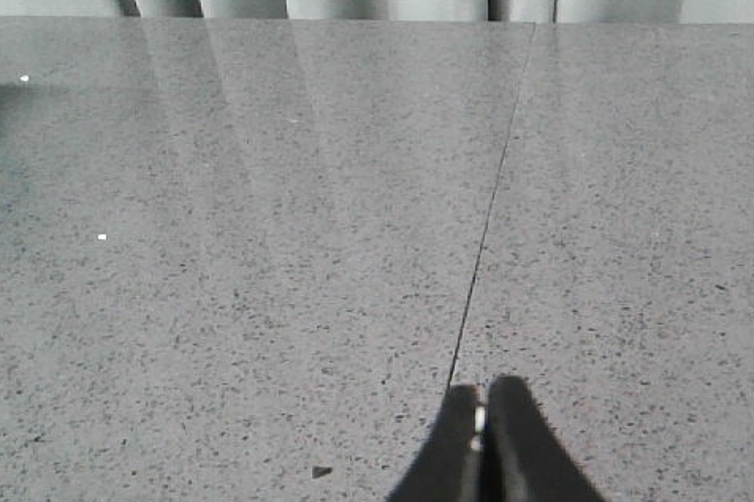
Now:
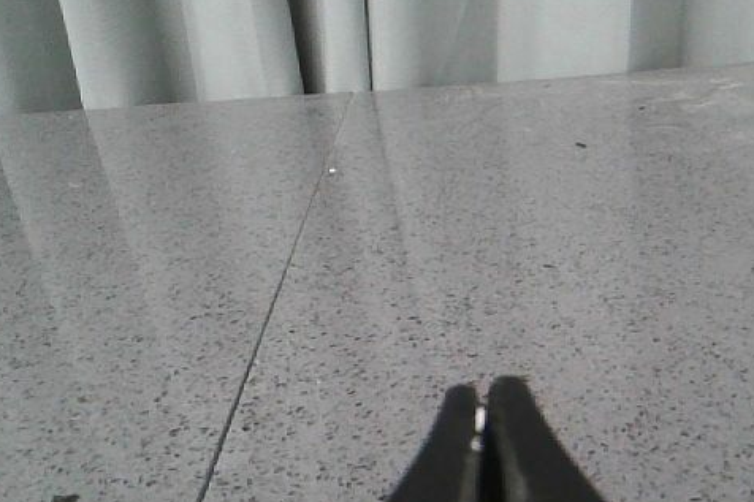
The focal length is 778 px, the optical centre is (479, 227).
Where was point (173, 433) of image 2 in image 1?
[398, 419]
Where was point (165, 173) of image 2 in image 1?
[368, 115]
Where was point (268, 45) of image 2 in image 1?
out of view
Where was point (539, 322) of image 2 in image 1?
[707, 355]
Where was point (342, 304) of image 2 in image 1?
[530, 303]
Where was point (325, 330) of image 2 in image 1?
[515, 330]
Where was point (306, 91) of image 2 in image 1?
[491, 16]
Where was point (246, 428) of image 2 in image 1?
hidden
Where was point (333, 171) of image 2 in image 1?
[519, 133]
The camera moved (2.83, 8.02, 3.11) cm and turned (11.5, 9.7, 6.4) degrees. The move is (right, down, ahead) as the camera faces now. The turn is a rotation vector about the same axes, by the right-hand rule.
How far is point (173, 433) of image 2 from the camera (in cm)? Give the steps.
In image 1: (398, 419)
Lens distortion: small
Without the rotation = (398, 419) rotated by (-11.5, -9.7, -6.4) degrees = (283, 622)
Disparity in y = 622 - 433 = 189 px
Pixels from centre = 622 - 227 = 395 px
Depth = (focal length × move down - pixels from centre × move ahead) / disparity = (778 × 8.02 - 395 × 3.11) / 189 = (6239.56 - 1228.45) / 189 = 5011.11 / 189 = 26.5 cm
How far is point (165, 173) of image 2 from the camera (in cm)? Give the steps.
In image 1: (368, 115)
Lens distortion: small
Without the rotation = (368, 115) rotated by (-11.5, -9.7, -6.4) degrees = (227, 292)
Disparity in y = 292 - 173 = 119 px
Pixels from centre = 292 - 227 = 65 px
Depth = (focal length × move down - pixels from centre × move ahead) / disparity = (778 × 8.02 - 65 × 3.11) / 119 = (6239.56 - 202.15) / 119 = 6037.41 / 119 = 50.7 cm
